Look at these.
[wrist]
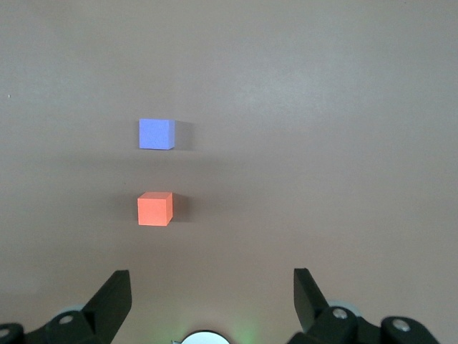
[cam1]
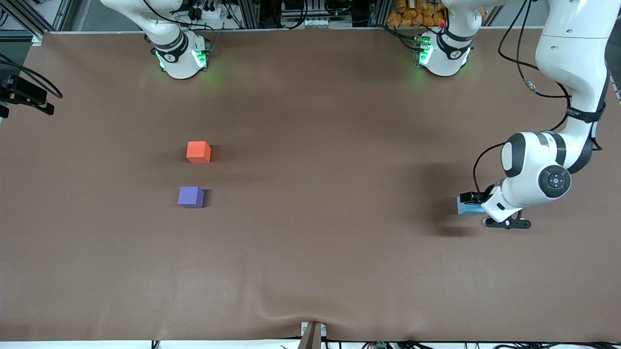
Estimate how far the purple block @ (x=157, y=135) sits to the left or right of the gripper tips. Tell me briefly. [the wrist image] 135 mm to the left or so.
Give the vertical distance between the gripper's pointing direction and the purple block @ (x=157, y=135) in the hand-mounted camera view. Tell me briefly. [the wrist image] 90 mm up in the wrist view.
